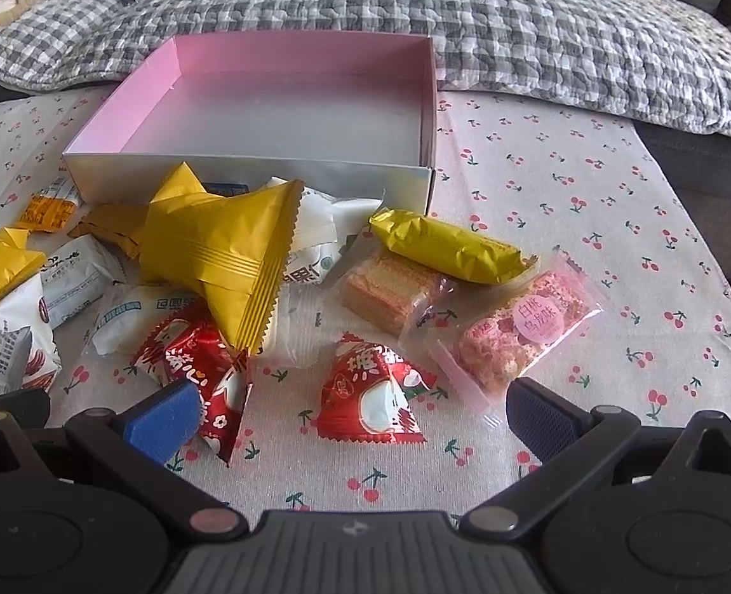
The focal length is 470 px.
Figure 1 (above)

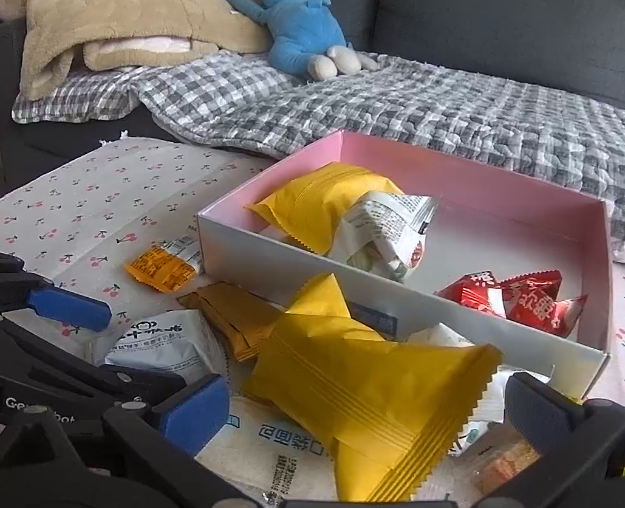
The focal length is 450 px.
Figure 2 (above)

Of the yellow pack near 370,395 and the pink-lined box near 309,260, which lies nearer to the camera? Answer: the yellow pack
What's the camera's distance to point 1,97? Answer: 0.815 metres
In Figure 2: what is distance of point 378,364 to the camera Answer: 0.136 metres
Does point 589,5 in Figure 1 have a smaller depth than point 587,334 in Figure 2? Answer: nope
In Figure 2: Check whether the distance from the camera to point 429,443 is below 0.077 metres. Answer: nope
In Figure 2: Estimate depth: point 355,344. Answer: 0.146 metres
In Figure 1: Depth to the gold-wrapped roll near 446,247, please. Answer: 0.226 metres
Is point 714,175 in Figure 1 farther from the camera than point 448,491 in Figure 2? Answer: yep
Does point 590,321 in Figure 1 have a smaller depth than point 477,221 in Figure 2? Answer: yep
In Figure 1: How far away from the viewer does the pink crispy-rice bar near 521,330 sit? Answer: 0.212 metres
